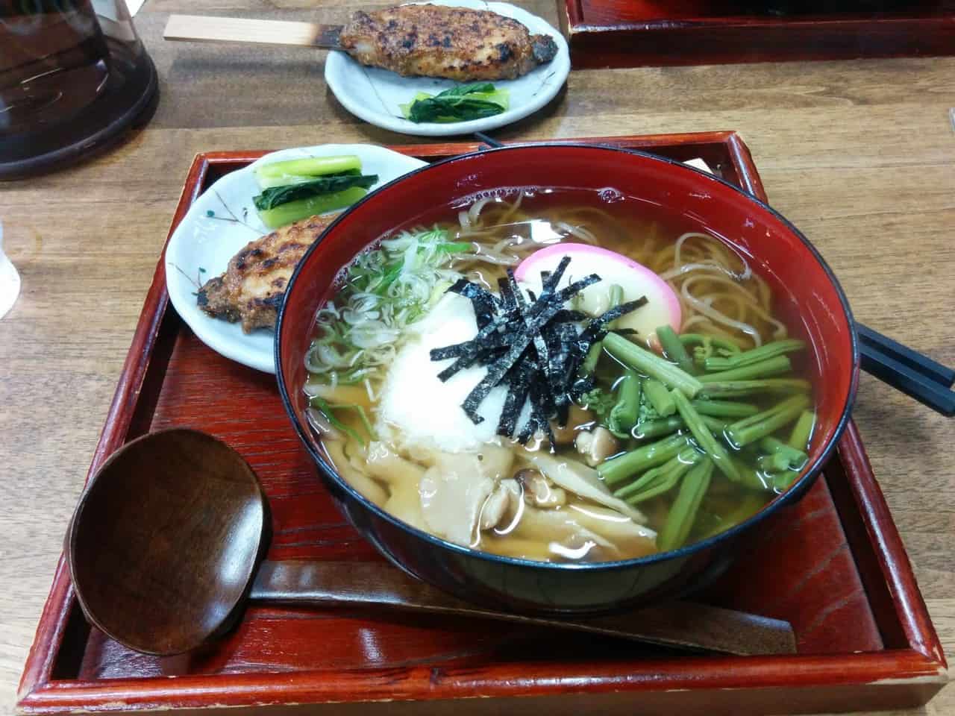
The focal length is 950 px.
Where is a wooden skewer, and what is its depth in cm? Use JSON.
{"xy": [252, 30], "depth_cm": 50.1}
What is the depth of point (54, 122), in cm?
46.5
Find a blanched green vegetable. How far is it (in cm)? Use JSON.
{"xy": [312, 189], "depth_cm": 41.6}
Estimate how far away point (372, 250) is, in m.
0.338
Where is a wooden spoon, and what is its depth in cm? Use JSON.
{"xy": [215, 550], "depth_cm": 29.4}
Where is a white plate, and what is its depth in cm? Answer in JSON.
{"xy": [234, 232], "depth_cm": 41.8}
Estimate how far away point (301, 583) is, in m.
0.290
